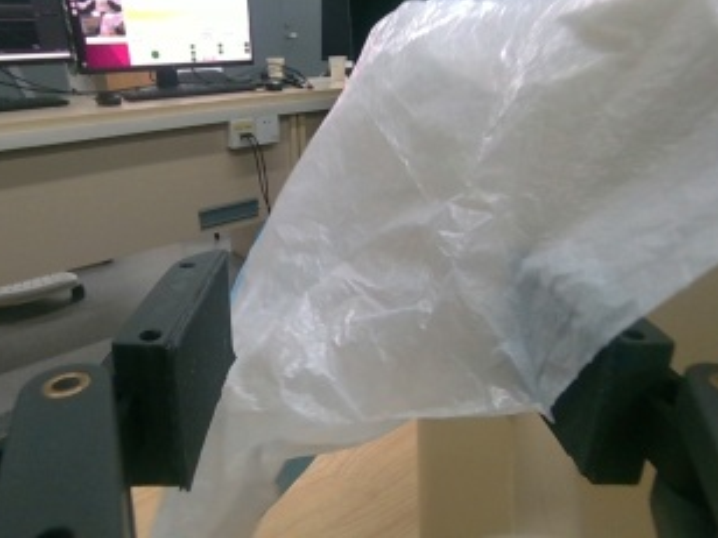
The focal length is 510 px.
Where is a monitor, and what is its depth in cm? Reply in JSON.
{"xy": [152, 24], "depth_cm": 161.9}
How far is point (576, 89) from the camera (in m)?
0.086
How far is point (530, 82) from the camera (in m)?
0.091
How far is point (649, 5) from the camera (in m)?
0.081
